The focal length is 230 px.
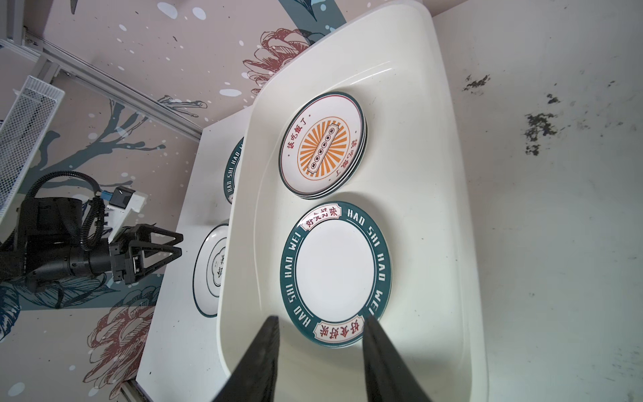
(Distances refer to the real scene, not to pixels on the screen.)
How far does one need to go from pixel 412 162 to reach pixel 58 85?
0.846 m

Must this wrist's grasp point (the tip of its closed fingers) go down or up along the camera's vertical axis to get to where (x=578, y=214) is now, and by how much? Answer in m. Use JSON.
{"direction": "up", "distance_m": 0.036}

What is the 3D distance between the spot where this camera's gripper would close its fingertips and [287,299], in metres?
0.273

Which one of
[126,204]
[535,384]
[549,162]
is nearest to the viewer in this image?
[535,384]

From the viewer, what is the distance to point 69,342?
21.75 inches

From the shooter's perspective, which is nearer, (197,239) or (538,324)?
(538,324)

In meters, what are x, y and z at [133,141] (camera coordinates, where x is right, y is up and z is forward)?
(-0.560, 0.156, 0.675)

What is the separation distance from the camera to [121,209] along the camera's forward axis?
1.304ft

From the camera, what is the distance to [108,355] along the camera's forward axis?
23.86 inches

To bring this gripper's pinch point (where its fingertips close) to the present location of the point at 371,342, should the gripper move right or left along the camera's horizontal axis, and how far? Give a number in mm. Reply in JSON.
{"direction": "right", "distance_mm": 19}

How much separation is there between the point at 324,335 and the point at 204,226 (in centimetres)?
44.2

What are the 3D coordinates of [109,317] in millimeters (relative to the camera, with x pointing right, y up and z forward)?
(-574, -306, 612)

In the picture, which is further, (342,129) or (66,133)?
(66,133)

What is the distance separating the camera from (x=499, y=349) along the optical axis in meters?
0.211

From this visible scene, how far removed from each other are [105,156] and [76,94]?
15.3 centimetres

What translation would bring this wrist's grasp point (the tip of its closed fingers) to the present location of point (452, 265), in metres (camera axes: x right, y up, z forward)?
(0.148, -0.020, 0.155)

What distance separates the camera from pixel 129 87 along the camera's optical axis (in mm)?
649

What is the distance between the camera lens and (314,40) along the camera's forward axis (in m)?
0.448

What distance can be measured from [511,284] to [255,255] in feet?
1.128

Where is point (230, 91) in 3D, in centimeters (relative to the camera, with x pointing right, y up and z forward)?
(-24.4, 27.0, 61.5)

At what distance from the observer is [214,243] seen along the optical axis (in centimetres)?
54.7

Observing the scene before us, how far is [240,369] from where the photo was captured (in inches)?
2.60

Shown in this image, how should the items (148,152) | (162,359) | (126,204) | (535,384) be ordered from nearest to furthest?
(535,384)
(126,204)
(162,359)
(148,152)

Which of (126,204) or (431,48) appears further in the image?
(126,204)

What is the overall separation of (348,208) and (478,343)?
0.200 metres

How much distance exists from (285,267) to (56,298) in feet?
2.020

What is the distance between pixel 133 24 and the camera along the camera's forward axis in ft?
1.538
